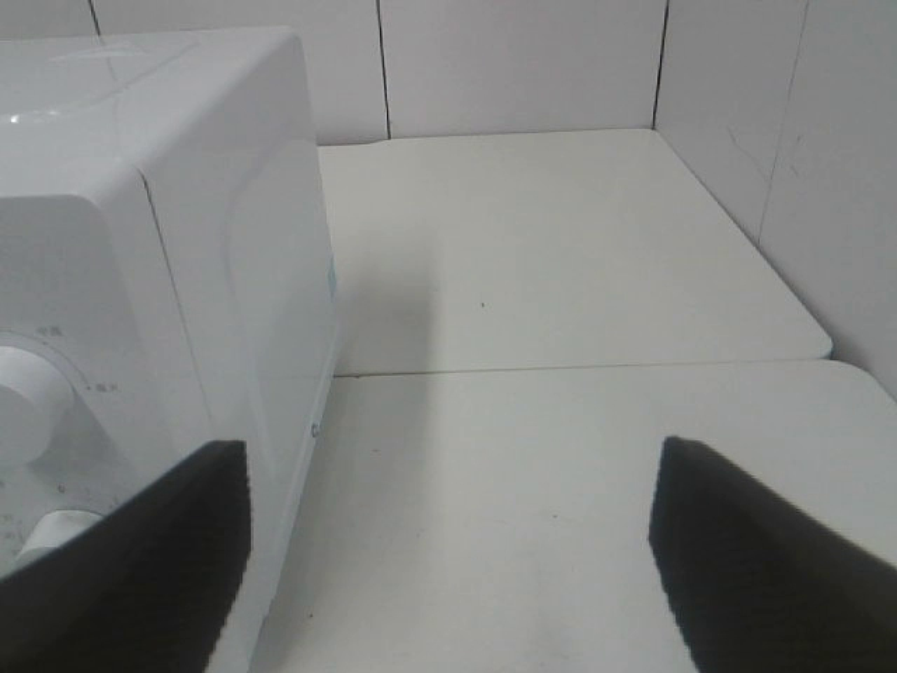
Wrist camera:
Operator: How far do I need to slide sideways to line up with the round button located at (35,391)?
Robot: 128 mm left to line up with the round button located at (35,391).
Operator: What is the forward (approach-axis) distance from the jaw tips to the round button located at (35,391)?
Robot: The round button located at (35,391): 100 mm.
